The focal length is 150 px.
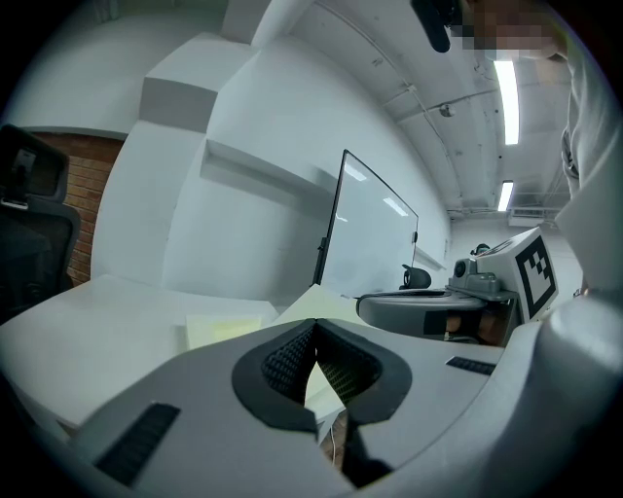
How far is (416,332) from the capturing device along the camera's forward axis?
88 millimetres

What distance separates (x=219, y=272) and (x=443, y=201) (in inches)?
177.10

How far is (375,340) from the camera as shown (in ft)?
0.22

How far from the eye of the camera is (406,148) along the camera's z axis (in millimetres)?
1597

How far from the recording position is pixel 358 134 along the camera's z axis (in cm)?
106.4

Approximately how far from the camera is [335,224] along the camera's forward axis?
758 millimetres

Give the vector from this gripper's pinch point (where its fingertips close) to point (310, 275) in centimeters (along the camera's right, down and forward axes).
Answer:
(-1.5, 15.2, 93.5)

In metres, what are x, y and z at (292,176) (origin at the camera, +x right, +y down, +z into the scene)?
(-0.107, -0.414, 0.802)

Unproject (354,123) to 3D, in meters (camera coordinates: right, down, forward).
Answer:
(0.386, -1.098, 1.034)

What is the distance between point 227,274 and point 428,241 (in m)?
2.87

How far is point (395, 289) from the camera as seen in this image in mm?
1163

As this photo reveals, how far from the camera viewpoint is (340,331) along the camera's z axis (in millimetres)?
81

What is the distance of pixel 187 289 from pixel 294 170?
0.89m

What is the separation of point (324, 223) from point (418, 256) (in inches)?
76.05

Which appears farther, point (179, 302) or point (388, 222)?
point (388, 222)

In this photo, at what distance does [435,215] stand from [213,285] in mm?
3526

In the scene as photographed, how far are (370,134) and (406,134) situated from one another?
1077 mm

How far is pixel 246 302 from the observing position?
630mm

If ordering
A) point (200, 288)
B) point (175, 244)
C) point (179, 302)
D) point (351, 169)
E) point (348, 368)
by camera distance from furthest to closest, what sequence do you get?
point (351, 169) > point (200, 288) > point (175, 244) > point (179, 302) > point (348, 368)

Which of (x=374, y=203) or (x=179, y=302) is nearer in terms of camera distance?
(x=179, y=302)

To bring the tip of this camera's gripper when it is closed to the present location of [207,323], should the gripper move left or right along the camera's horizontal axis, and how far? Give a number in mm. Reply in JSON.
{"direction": "left", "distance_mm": 260}

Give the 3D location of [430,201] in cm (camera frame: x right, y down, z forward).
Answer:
(216.6, -82.8, 216.1)

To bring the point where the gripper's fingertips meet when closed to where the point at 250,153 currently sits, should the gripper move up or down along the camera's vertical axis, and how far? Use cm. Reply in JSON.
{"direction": "up", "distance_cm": 52.9}

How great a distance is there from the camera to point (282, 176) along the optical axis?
82.4 centimetres

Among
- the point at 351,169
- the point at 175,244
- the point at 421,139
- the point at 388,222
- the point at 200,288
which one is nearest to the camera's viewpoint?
the point at 175,244

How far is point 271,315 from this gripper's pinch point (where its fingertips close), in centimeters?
55.0

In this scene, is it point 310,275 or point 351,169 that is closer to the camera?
point 351,169
